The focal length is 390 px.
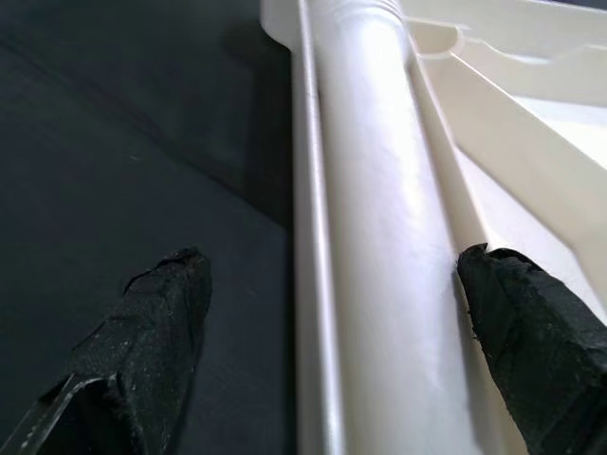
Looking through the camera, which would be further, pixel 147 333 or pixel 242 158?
pixel 242 158

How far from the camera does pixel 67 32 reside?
0.190 meters

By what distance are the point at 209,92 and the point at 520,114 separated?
5.69 inches

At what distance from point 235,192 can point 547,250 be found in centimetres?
14.7

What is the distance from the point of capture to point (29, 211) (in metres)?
0.127

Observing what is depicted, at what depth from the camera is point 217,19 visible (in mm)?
224

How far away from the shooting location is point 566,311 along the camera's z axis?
6.7cm

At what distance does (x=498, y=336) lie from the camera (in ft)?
0.269

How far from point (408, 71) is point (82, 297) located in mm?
135

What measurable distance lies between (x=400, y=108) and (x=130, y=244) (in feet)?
0.337

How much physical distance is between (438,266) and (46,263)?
116 mm

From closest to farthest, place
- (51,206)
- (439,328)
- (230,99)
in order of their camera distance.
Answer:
(439,328)
(51,206)
(230,99)

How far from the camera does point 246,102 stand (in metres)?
0.188

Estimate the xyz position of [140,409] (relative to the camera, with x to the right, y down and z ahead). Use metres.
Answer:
(-0.027, 0.030, 0.062)

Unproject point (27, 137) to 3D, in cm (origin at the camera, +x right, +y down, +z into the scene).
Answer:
(-10.8, -3.4, 14.6)

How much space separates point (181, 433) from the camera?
0.098 metres

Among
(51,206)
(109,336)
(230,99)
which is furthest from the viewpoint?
(230,99)

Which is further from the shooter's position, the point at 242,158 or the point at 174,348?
the point at 242,158

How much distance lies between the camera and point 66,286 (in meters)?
0.115

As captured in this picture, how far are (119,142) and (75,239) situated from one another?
4.9cm

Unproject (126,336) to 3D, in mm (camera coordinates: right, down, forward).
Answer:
(-30, 19, 64)

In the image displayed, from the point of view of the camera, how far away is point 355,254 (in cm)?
10.0
